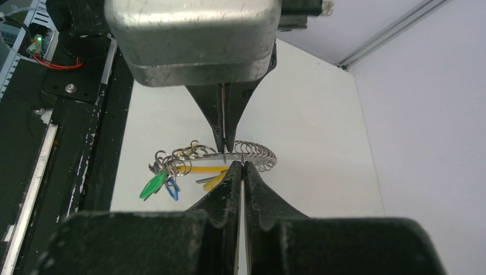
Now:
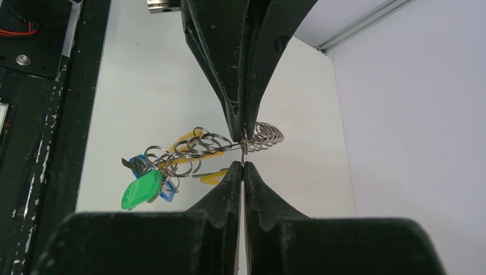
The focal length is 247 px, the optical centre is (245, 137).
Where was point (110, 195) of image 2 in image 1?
[138, 206]
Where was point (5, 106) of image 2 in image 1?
[55, 127]
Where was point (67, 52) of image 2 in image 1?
[105, 81]
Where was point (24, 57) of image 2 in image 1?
[72, 86]
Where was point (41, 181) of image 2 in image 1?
[80, 191]
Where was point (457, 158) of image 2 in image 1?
out of view
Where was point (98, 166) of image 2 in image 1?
[129, 179]
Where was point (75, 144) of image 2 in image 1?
[109, 159]
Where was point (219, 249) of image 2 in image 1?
on the gripper
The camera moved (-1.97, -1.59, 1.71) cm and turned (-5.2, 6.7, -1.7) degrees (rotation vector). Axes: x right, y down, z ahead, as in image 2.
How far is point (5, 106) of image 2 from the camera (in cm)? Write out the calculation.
Match in image 1: (55, 127)
Lens distortion: small
Corrected for the turn = (55, 127) rotated by (5.2, -6.7, 1.7) degrees = (3, 95)
Parallax in y = 95 − 106 = -11 px
Pixels from centre = 95 − 137 = -42 px
Depth = (focal length × move down − pixels from centre × move ahead) / parallax = (247 × (-1.59) − (-42) × 1.71) / (-11) = (-392.73 − (-71.82)) / (-11) = -320.91 / (-11) = 29.2 cm
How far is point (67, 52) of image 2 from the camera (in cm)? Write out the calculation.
Match in image 1: (105, 81)
Lens distortion: small
Corrected for the turn = (105, 81) rotated by (5.2, -6.7, 1.7) degrees = (62, 46)
Parallax in y = 46 − 52 = -6 px, too small to triangulate
Depth by eye ≈ 35.9 cm
